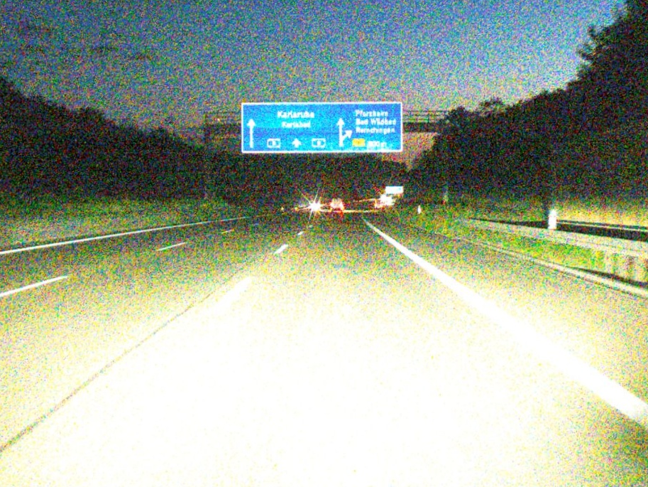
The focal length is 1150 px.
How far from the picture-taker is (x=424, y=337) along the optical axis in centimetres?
1314

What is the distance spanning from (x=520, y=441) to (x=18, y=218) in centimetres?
3107

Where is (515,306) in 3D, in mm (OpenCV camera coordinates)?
(2876, 899, 17177)

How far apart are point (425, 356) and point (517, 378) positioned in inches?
63.1

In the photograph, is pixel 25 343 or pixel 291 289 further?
pixel 291 289

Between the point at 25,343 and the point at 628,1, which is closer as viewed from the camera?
the point at 25,343

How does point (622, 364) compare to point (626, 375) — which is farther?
point (622, 364)

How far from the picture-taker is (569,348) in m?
12.2

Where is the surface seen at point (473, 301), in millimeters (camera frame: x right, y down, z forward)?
(2347, 868, 18000)

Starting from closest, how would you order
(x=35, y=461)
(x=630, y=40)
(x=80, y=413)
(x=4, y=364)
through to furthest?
1. (x=35, y=461)
2. (x=80, y=413)
3. (x=4, y=364)
4. (x=630, y=40)

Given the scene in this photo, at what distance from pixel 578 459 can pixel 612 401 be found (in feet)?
6.88

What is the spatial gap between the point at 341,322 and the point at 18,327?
13.1ft

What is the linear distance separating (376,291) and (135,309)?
502 cm

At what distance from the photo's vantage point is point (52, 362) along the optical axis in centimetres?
1090

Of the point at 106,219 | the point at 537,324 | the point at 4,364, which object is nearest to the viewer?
the point at 4,364

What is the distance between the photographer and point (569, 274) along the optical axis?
25009mm

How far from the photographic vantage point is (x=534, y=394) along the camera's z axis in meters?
9.30

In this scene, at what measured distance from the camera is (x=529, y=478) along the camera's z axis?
6.51 metres

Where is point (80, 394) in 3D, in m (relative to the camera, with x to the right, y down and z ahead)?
(-1.91, 1.12, 9.10)

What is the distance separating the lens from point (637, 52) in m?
45.3

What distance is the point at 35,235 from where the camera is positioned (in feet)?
125

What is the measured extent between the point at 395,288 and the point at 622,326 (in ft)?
20.6

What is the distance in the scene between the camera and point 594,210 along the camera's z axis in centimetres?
3402
